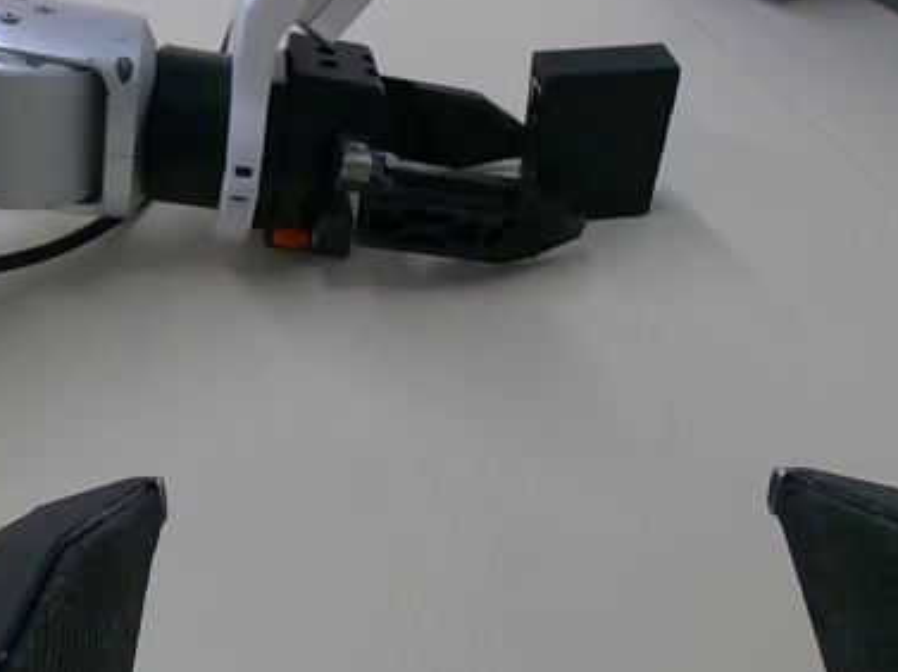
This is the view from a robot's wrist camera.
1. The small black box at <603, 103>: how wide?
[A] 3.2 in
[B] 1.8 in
B
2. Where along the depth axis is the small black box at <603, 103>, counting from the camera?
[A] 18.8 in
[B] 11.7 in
B
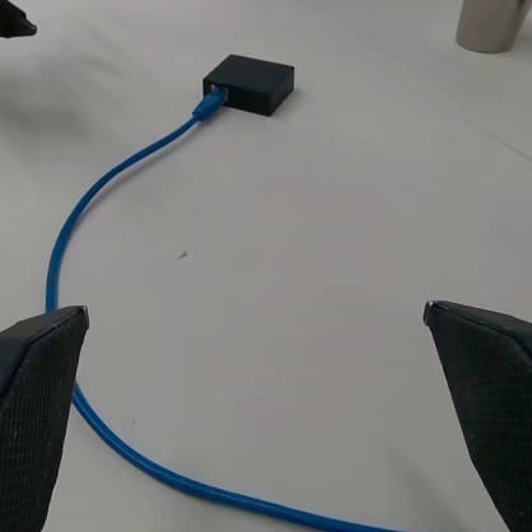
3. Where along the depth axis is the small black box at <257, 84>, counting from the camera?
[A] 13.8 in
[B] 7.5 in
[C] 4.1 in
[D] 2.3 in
A
